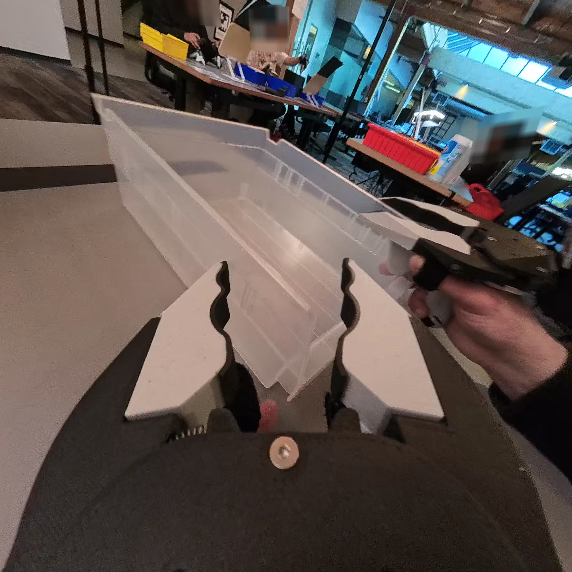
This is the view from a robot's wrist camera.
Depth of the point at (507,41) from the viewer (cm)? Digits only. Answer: 451.6
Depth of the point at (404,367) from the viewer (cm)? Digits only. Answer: 7.1
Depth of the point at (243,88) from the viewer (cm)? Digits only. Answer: 186.9
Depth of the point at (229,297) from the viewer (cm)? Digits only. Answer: 16.7
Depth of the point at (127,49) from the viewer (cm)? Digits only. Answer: 491.8
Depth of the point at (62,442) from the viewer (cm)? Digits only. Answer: 5.4
